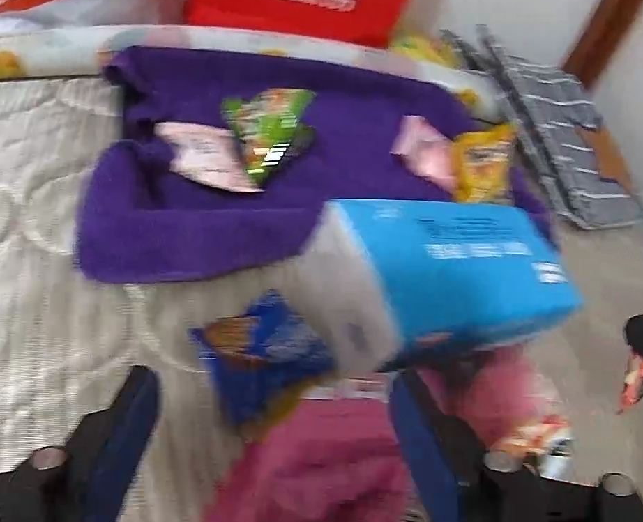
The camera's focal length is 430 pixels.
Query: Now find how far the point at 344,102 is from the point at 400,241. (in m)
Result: Just about 0.24 m.
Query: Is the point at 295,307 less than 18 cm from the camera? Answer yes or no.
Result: No
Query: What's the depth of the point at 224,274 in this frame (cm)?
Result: Depth: 24 cm.
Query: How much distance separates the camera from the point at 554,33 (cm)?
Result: Approximately 62 cm.
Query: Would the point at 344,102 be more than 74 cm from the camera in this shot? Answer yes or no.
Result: No
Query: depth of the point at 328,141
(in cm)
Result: 35 cm or so.
